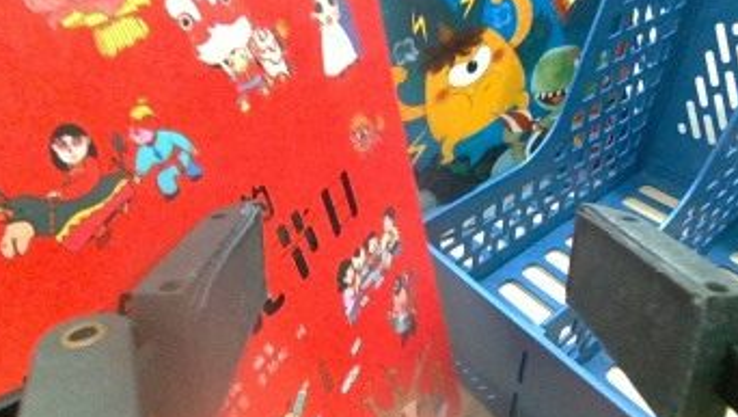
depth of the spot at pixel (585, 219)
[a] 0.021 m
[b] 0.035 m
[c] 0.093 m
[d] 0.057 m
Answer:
[c] 0.093 m
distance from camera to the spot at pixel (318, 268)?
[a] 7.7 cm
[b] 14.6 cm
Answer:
[b] 14.6 cm
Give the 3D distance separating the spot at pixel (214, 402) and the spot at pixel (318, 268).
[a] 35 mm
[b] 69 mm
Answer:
[b] 69 mm
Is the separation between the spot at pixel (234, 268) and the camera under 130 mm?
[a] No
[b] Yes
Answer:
[b] Yes
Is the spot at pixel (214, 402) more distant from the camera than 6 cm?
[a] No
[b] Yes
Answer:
[b] Yes
